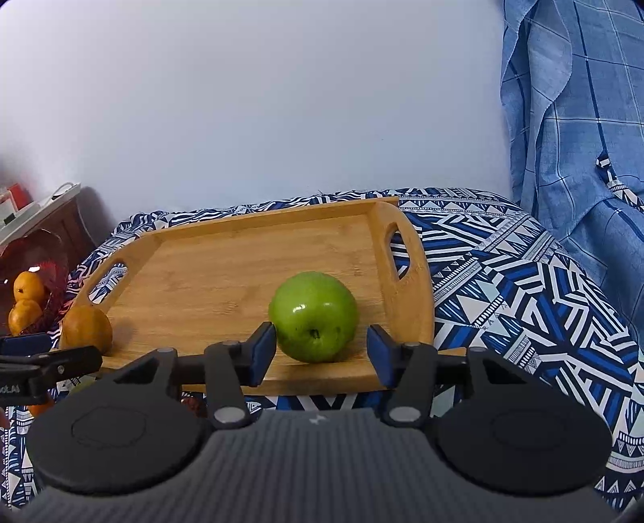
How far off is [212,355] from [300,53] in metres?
0.494

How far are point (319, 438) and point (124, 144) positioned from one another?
26.83 inches

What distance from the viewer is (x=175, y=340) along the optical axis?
22.9 centimetres

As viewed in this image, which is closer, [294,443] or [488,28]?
[294,443]

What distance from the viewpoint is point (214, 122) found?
49.1 cm

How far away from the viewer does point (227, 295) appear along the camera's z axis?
271mm

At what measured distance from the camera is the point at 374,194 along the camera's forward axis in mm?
486

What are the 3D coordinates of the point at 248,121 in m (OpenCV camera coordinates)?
(-0.122, -0.241, 0.488)

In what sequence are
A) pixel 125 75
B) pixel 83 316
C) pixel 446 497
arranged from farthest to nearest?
pixel 125 75 → pixel 83 316 → pixel 446 497

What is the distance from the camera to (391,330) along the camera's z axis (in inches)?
8.05

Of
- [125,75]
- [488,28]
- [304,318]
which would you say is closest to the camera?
[304,318]

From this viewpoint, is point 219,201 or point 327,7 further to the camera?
point 219,201

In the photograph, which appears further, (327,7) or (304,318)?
(327,7)

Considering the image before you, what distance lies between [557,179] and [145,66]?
2.460ft

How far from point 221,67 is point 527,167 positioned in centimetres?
57.5

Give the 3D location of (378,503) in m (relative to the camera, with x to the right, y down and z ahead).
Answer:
(0.009, 0.038, 0.034)

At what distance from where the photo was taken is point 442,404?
0.501 ft

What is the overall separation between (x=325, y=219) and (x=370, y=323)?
0.184m

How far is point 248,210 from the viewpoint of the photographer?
50.4 cm

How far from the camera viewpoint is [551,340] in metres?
0.179

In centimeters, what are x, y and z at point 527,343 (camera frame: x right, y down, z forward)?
(16.1, 6.7, 18.2)

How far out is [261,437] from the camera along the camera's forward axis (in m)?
0.049

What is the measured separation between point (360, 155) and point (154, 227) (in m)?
0.401
